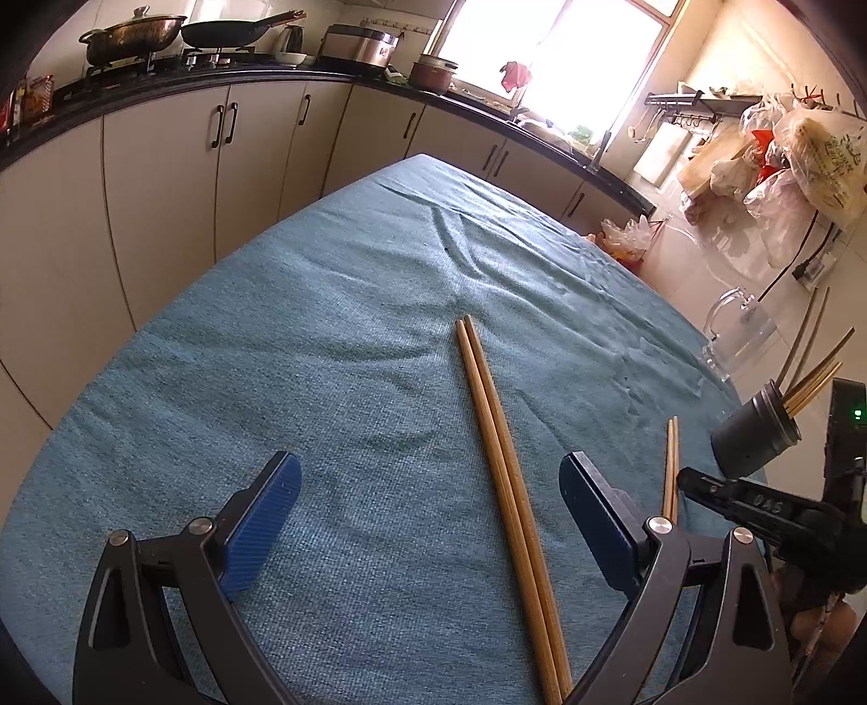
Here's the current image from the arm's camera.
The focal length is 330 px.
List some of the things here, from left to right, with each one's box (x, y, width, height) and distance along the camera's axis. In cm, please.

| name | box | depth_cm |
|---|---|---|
| wooden chopstick | [456, 321, 107, 384] | 10.3 |
| clear plastic bag | [601, 215, 53, 44] | 103.2 |
| white cutting board | [634, 123, 57, 65] | 105.3 |

